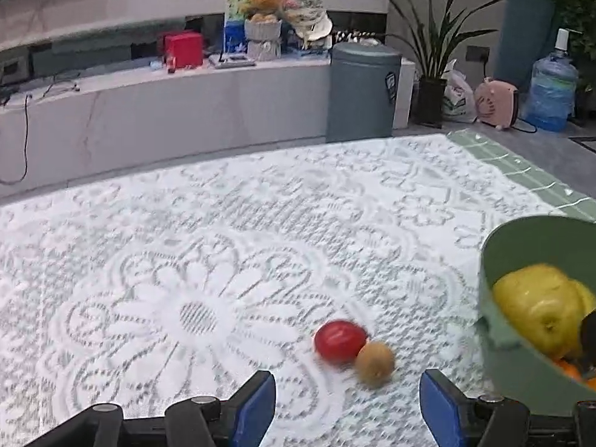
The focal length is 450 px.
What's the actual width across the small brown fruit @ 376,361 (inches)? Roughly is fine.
1 inch
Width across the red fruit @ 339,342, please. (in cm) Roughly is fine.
3 centimetres
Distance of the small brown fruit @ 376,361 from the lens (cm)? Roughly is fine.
28 centimetres
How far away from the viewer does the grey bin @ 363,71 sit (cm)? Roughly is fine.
143 centimetres
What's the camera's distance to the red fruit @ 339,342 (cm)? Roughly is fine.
29 centimetres
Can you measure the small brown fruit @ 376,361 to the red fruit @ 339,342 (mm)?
27 millimetres
